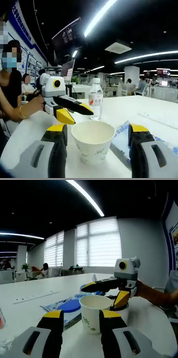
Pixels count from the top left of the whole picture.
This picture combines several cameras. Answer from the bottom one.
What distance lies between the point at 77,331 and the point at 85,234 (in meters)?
3.12

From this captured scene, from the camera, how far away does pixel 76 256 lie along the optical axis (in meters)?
3.08

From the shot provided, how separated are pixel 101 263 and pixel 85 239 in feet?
3.66

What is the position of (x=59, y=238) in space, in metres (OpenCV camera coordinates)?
(-1.485, -1.611, 3.624)

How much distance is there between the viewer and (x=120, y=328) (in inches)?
2.20

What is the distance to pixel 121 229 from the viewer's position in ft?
7.11

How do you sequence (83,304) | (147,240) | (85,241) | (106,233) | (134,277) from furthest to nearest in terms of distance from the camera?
(85,241) > (106,233) > (147,240) > (134,277) > (83,304)

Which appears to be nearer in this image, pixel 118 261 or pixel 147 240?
pixel 118 261

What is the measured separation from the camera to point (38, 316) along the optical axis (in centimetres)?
18.2

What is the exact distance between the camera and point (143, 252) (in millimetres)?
1853

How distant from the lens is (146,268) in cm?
182.1

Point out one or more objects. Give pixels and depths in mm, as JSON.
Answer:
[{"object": "table", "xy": [33, 310], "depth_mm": 208}]

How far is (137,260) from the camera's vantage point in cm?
21.7

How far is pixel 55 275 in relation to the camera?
107.45 inches

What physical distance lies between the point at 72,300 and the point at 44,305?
126mm

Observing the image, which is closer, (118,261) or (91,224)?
(118,261)

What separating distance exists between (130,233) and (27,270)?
13.777ft

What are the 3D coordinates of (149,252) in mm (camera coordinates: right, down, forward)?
(1762, -494, 1761)
